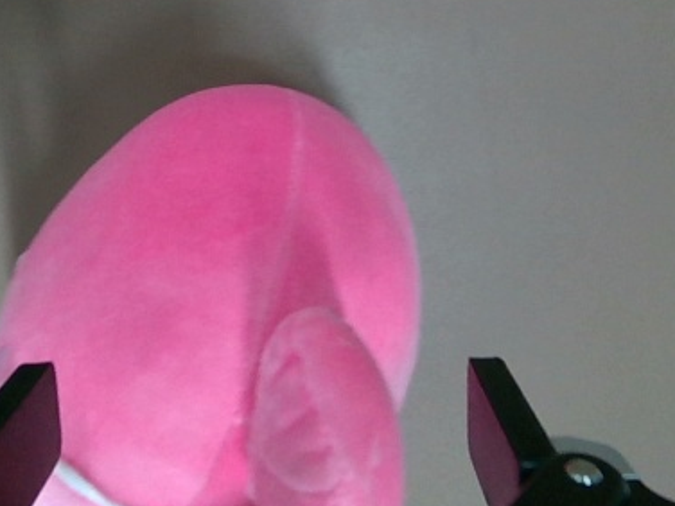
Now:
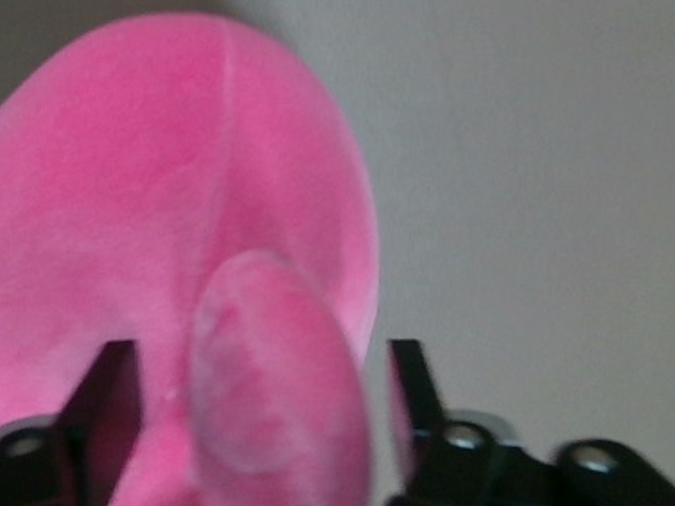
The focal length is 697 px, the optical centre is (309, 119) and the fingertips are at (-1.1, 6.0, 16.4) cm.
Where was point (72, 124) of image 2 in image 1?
[165, 184]
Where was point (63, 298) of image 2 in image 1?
[153, 334]
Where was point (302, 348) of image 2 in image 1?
[351, 394]
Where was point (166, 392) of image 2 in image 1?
[233, 419]
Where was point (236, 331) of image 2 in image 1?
[297, 374]
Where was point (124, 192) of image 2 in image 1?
[208, 247]
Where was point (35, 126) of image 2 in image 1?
[133, 183]
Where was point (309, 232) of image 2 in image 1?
[361, 288]
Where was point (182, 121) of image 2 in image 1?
[256, 187]
